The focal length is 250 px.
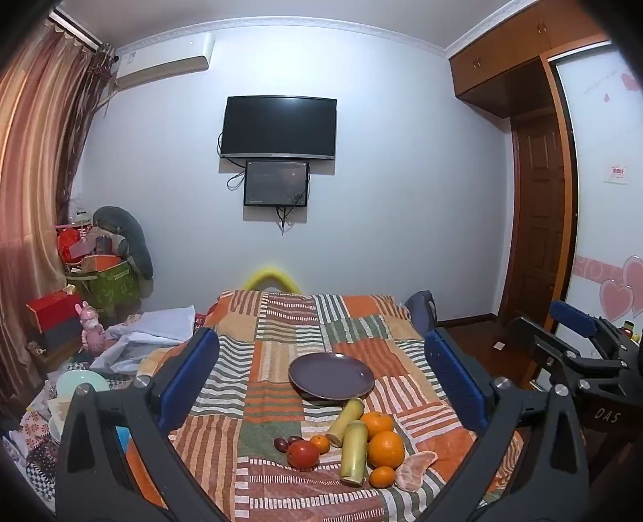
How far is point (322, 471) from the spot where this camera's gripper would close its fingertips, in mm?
312

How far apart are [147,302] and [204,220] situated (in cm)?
80.5

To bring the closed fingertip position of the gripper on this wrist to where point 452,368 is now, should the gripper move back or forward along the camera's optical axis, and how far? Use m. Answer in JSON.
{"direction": "back", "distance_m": 0.051}

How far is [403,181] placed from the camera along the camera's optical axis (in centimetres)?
163.5

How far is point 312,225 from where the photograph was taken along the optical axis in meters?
1.601

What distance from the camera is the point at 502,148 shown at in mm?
1722

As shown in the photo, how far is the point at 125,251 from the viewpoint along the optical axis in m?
1.258

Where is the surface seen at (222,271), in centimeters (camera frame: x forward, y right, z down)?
(156.3, -67.3, 8.4)

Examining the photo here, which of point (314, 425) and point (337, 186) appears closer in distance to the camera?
point (314, 425)

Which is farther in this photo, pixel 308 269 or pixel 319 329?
pixel 308 269

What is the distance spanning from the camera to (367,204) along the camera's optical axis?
64.15 inches

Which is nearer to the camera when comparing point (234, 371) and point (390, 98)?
point (234, 371)

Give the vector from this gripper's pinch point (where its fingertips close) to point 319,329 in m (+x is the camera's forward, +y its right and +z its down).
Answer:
(0.629, -0.010, 0.189)

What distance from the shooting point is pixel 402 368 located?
21.81 inches

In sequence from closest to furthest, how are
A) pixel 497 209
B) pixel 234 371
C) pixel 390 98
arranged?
pixel 234 371
pixel 390 98
pixel 497 209

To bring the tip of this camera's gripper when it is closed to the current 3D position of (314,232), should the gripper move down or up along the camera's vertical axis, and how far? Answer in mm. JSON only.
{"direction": "up", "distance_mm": 208}

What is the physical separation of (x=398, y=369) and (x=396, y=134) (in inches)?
62.43

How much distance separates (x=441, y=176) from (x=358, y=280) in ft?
3.377

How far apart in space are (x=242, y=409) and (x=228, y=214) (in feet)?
4.378

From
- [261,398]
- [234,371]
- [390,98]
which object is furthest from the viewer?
[390,98]

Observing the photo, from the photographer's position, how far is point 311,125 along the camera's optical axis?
1403 mm

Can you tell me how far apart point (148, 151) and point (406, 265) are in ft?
6.803

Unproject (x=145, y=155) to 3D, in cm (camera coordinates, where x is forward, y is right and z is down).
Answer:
(131.2, -125.9, -73.8)

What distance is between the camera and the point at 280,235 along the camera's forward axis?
1.583 metres

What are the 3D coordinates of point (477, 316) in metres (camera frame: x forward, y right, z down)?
(2.004, 1.500, 0.556)

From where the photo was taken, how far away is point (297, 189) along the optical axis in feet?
4.803

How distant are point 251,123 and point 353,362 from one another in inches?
57.06
